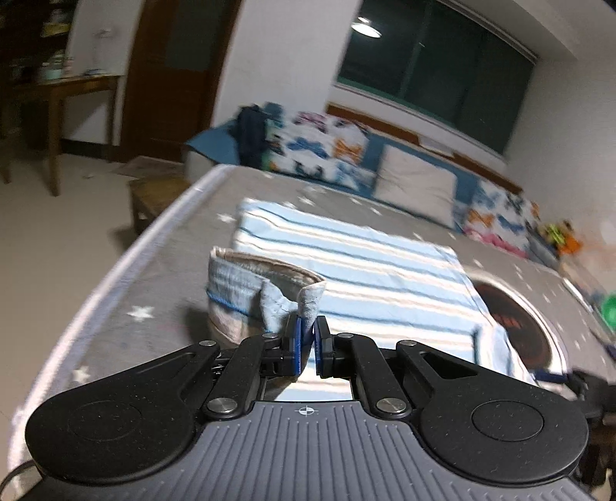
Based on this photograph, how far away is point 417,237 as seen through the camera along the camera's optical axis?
564mm

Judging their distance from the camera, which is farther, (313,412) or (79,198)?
(79,198)

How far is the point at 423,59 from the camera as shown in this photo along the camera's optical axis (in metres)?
2.126

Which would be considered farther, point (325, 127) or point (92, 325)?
point (325, 127)

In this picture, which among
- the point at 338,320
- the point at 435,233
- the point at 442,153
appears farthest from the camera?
the point at 442,153

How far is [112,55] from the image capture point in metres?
1.536

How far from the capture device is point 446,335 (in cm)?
31.9

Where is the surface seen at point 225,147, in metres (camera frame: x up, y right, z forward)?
(0.497, -0.376, 1.250)

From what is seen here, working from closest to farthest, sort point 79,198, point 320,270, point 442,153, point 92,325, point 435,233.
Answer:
point 92,325 < point 320,270 < point 435,233 < point 79,198 < point 442,153

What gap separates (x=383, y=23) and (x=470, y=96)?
113.8cm

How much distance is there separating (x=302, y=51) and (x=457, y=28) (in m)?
1.738

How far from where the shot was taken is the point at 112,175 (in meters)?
1.827

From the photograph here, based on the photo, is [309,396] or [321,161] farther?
[321,161]

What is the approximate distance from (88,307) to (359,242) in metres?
0.383

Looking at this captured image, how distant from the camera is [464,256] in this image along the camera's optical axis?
1.839ft

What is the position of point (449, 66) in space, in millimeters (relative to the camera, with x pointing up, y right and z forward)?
(1833, 1410, 2129)

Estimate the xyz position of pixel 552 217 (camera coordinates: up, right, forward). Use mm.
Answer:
(306, 2106, 1769)

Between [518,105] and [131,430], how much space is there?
3604 mm

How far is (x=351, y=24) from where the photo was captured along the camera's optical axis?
1515 millimetres

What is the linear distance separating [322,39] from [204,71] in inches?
38.49

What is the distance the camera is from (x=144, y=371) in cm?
7.0

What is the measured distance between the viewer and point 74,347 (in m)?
0.174

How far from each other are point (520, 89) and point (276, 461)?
3.614 meters
